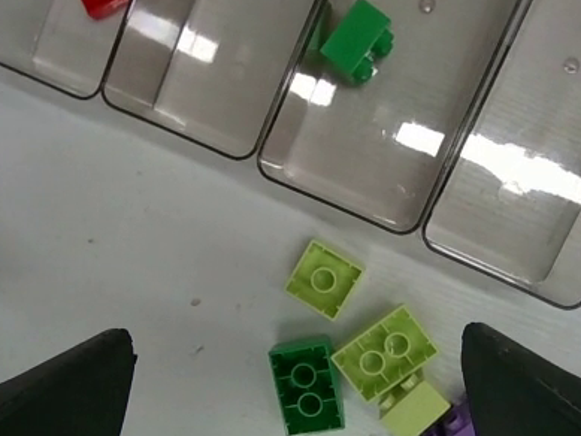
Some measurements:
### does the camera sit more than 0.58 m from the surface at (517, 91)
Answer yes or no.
no

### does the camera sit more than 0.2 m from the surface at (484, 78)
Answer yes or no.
yes

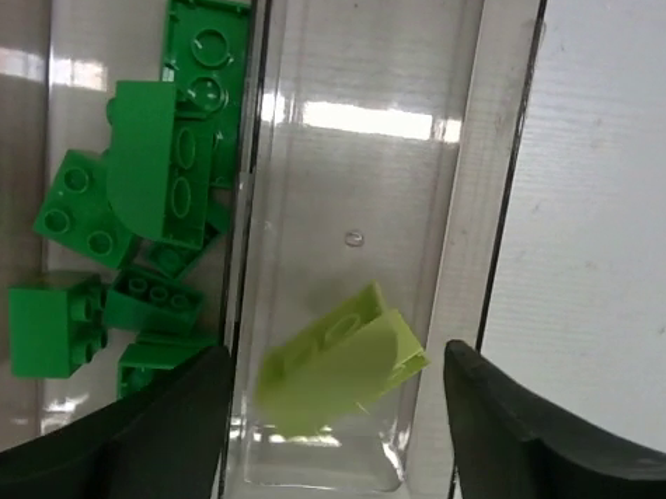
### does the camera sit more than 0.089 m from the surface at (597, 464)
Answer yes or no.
no

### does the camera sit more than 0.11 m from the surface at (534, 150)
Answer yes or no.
yes

